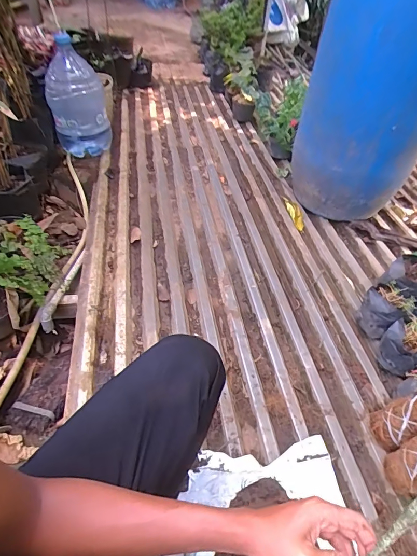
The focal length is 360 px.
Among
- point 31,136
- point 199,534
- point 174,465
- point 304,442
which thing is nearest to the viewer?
point 199,534

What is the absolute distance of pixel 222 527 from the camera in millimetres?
387

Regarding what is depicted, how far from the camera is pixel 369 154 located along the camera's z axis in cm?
123.4

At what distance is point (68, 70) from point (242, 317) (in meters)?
1.162

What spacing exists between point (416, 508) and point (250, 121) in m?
2.055

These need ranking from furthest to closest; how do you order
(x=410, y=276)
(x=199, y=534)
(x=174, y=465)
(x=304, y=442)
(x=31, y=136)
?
(x=31, y=136)
(x=410, y=276)
(x=304, y=442)
(x=174, y=465)
(x=199, y=534)

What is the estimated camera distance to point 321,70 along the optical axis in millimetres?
1180

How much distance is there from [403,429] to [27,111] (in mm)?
1747

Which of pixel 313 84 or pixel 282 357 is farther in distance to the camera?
pixel 313 84

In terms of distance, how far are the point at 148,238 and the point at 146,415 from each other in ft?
2.917

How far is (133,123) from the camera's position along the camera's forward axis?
1873mm

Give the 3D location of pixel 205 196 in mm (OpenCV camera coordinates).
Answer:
(-14, -346, 1533)

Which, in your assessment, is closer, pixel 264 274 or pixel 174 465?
pixel 174 465

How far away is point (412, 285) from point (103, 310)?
0.902 m

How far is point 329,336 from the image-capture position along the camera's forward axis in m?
1.056

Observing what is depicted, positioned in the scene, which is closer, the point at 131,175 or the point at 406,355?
the point at 406,355

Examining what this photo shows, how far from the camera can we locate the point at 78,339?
0.956 m

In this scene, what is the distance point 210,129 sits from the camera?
1.985 meters

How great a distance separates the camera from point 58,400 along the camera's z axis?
2.846ft

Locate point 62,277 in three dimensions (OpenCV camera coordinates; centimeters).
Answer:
(-43.7, -0.2, 107.5)

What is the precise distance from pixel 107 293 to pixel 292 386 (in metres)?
0.599

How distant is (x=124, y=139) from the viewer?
68.79 inches

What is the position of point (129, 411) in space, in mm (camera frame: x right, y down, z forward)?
(-106, 179, 481)
